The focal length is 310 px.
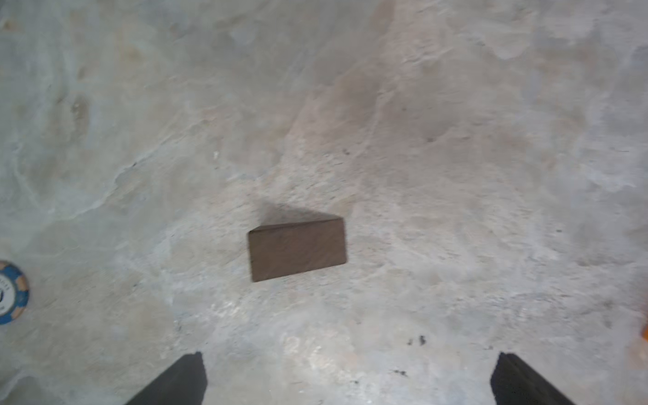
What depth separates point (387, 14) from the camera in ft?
0.671

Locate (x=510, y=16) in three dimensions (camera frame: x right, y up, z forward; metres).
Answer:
(0.129, 0.119, 0.199)

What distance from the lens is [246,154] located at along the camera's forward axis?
8.55 inches

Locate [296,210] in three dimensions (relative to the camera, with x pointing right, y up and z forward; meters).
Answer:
(-0.018, -0.005, 0.217)

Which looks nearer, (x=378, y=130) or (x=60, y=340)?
(x=378, y=130)

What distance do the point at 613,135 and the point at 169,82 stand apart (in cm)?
30.9

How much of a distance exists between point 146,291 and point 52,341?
74 millimetres

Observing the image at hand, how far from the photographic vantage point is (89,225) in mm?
228

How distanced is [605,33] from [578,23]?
0.020 metres

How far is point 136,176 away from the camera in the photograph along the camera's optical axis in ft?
0.733

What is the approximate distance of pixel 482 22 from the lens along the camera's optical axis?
0.200 m

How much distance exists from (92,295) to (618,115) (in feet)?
1.261

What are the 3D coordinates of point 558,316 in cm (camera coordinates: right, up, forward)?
(16.8, -7.6, 20.9)

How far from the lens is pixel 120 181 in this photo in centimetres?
22.4

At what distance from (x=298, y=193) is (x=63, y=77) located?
17.5cm

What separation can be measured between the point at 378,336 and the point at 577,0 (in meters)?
0.258

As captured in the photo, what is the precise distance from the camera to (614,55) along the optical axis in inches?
7.69

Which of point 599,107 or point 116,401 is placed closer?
point 599,107

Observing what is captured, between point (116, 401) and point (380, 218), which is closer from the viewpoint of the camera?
point (380, 218)

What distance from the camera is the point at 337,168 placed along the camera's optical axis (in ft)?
0.701

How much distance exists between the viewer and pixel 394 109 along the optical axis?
0.208 m
